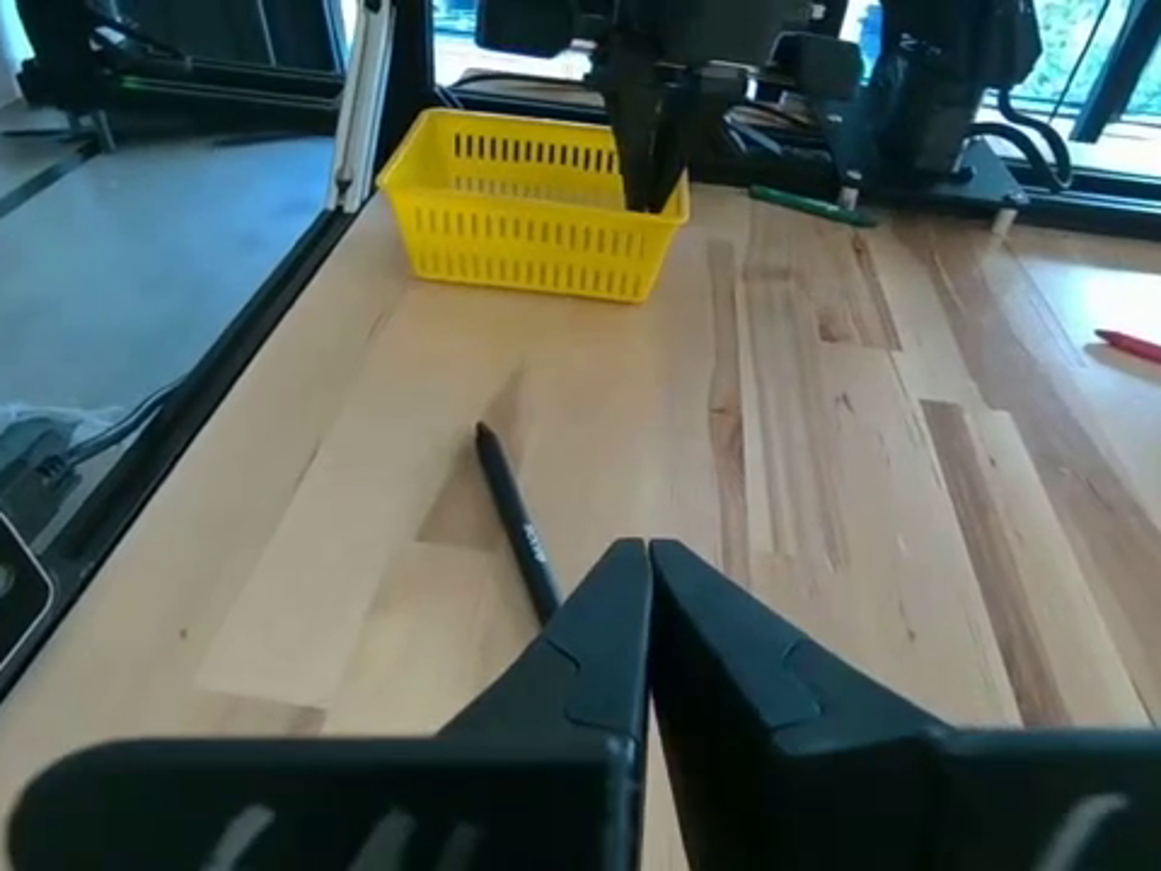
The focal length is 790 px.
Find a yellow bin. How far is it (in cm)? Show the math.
Location: (472, 206)
Edges: (380, 186), (682, 222)
Size in pixels = √((682 - 380)² + (222 - 186)²) = 304 px
Real size ≈ 14.7 cm
Depth = focal length × real size / size in pixels = 790 × 14.7 / 304 = 38.2 cm
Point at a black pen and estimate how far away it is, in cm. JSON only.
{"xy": [526, 543], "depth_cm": 28.3}
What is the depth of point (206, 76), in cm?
57.4
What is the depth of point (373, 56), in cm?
48.1
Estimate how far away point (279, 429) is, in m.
0.33
